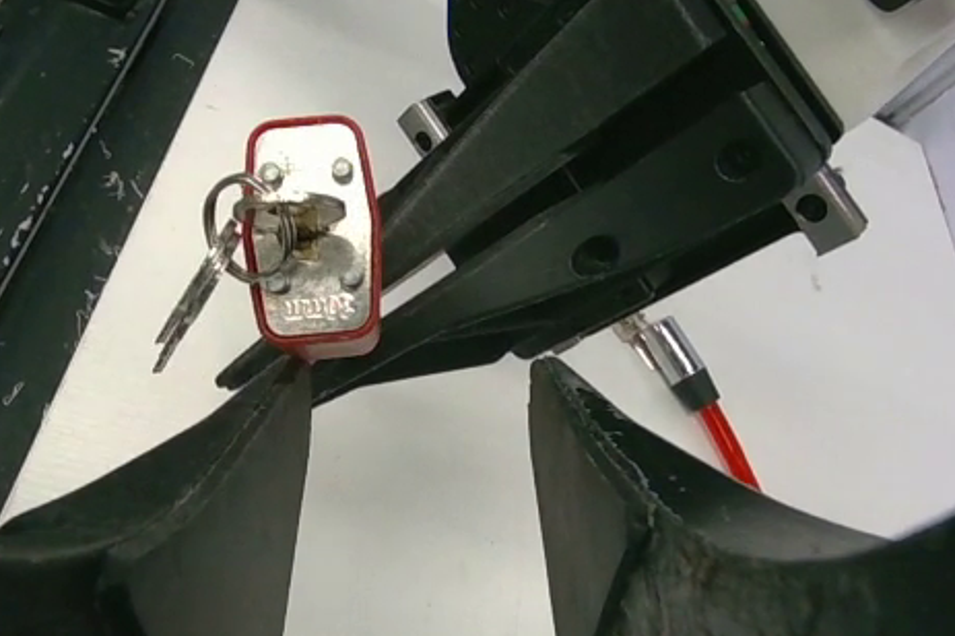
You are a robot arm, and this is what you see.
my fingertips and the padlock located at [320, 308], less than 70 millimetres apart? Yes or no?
yes
